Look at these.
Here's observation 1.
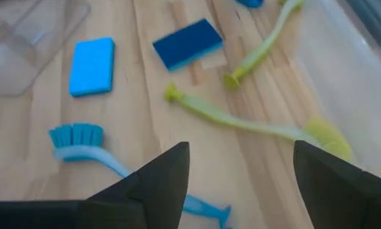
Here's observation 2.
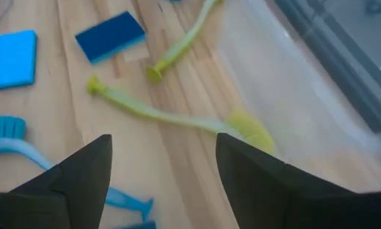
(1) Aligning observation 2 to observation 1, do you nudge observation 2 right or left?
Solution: right
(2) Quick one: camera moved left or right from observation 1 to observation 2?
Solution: right
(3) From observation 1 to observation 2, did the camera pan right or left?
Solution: right
